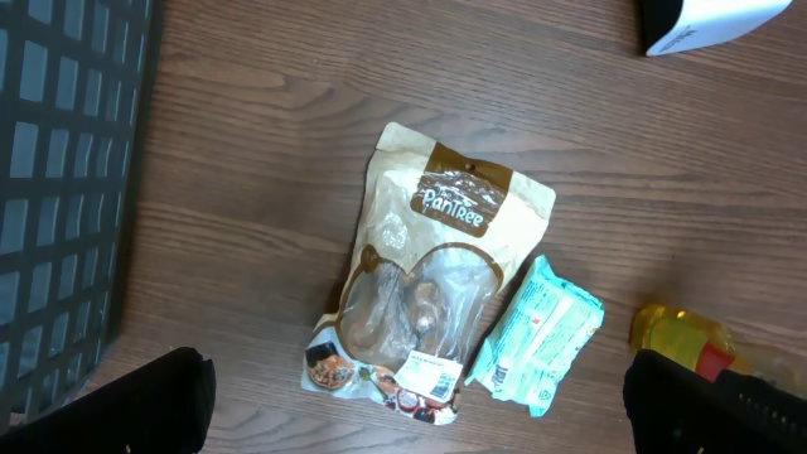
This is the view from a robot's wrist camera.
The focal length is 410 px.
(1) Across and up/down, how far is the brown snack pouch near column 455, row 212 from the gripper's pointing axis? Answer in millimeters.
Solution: 41 mm to the right; 64 mm down.
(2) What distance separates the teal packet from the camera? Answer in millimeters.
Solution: 338 mm.
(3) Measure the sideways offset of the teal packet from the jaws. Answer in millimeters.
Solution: 119 mm to the right.
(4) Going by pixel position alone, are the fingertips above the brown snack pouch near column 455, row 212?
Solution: No.
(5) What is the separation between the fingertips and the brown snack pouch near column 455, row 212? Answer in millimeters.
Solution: 250 mm.
